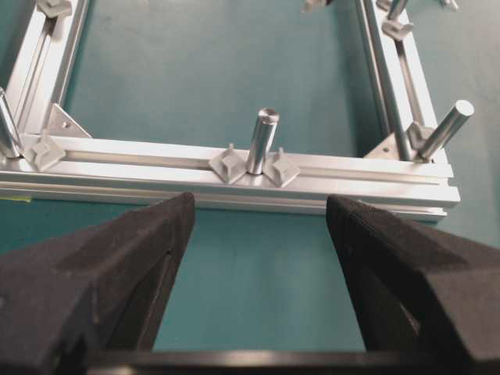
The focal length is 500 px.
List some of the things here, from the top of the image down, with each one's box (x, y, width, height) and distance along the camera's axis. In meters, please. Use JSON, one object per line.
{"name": "gray plastic clip", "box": [382, 19, 32, 22], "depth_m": 0.413}
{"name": "silver metal rod", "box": [419, 100, 55, 59], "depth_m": 0.303}
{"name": "silver metal rod", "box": [247, 109, 33, 66], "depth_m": 0.278}
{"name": "gray plastic clip", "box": [406, 122, 28, 29], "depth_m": 0.356}
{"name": "gray plastic clip", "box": [23, 130, 43, 41], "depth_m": 0.304}
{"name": "gray plastic clip", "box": [209, 143, 38, 41], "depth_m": 0.317}
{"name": "gray plastic clip", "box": [262, 148, 38, 40], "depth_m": 0.320}

